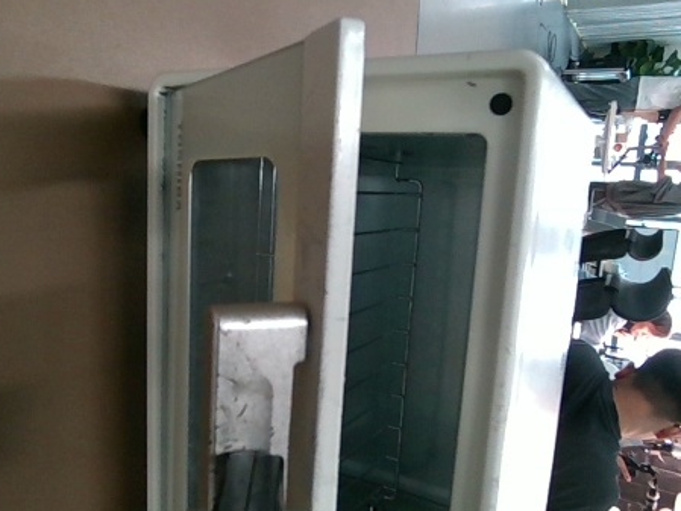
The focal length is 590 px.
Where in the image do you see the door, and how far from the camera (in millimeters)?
(331, 185), 156 millimeters

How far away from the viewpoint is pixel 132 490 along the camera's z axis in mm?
330

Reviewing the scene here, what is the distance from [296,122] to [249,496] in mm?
117

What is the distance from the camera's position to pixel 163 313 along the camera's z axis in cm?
29.1

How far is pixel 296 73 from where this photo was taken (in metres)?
0.187

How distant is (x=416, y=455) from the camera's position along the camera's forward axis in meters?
0.460

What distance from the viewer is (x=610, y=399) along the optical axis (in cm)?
146.0

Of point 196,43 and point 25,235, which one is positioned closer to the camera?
point 25,235

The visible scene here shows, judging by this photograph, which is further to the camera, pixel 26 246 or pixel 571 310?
pixel 571 310

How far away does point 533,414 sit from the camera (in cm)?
27.5

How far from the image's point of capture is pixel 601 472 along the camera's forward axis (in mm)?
1361

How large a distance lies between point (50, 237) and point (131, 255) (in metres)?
0.051

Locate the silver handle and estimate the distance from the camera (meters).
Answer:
(258, 369), 0.151 meters

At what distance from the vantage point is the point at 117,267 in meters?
0.306

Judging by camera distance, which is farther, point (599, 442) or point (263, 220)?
point (599, 442)

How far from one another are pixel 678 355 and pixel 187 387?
5.053 feet

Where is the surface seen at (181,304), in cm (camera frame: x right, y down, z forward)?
(-7.9, 2.4, 28.4)

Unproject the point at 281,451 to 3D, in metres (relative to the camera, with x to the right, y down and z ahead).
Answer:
(-0.016, 0.053, 0.154)

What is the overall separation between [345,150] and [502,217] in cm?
7.7
